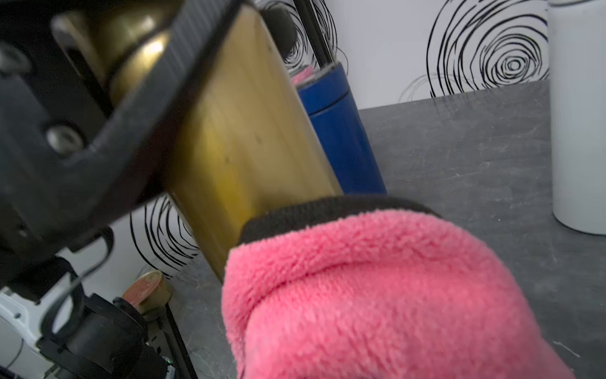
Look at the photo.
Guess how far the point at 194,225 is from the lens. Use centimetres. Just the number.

9.5

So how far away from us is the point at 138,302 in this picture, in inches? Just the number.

18.4

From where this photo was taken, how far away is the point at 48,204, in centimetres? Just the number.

6.7

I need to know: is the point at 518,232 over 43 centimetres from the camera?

no

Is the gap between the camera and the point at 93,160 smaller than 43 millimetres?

no

